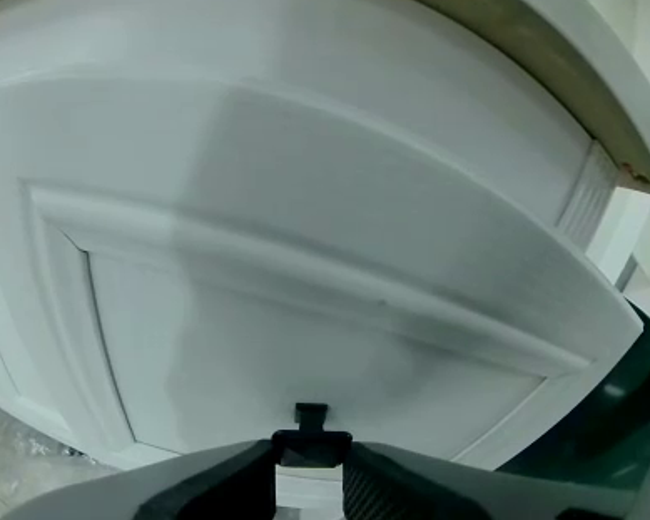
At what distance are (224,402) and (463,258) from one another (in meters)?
0.118

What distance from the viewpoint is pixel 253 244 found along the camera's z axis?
72mm

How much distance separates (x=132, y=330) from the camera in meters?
0.090

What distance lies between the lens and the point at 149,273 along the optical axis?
81 mm

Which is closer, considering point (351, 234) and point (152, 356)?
point (351, 234)

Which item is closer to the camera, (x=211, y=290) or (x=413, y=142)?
(x=413, y=142)

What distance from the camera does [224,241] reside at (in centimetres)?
7.1

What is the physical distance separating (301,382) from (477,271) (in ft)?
0.267

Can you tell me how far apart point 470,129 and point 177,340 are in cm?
12.3

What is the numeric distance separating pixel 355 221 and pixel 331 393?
0.078 meters

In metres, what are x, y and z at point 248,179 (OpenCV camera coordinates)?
(-0.019, -0.021, 0.062)

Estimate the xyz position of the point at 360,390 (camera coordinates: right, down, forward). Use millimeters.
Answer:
(17, 58, 103)

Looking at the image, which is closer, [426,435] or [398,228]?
[398,228]

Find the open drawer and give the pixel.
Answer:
(321, 263)

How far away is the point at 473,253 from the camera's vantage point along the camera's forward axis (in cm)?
7.3

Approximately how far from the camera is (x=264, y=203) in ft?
0.214

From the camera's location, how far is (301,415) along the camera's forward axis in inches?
4.12

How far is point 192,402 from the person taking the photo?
103 millimetres
